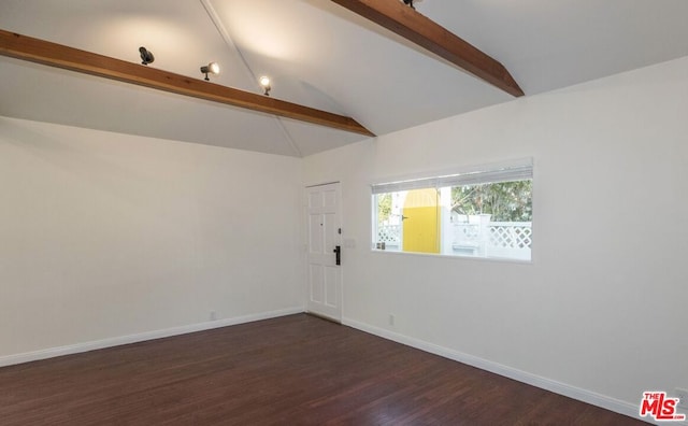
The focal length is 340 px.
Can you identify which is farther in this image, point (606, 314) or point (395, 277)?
point (395, 277)

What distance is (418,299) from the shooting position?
3.98 meters

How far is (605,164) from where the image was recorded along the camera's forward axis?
2660mm

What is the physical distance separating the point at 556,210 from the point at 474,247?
0.89 metres

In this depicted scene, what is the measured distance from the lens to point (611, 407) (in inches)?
102

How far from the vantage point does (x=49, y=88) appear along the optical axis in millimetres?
3477

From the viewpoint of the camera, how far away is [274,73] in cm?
385

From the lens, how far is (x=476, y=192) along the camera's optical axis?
3592mm

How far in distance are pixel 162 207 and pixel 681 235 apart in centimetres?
523

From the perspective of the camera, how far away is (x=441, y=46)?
7.67 ft

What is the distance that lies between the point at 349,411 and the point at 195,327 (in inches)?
117

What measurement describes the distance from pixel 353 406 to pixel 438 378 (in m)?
0.93

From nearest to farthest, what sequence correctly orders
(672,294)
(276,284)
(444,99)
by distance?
(672,294) < (444,99) < (276,284)

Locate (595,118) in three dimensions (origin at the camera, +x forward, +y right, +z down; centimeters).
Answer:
(272, 201, -75)

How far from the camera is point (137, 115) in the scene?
4.05 meters

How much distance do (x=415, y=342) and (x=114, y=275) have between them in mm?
3750

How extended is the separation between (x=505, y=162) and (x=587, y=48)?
1076 millimetres

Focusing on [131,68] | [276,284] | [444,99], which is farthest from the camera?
[276,284]

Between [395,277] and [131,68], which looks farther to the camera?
[395,277]

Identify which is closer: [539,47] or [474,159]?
[539,47]

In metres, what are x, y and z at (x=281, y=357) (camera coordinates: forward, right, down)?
(3.73, -0.69, 1.59)

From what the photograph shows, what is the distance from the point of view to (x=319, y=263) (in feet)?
18.0

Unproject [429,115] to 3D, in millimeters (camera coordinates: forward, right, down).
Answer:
(3762, 946, -1077)
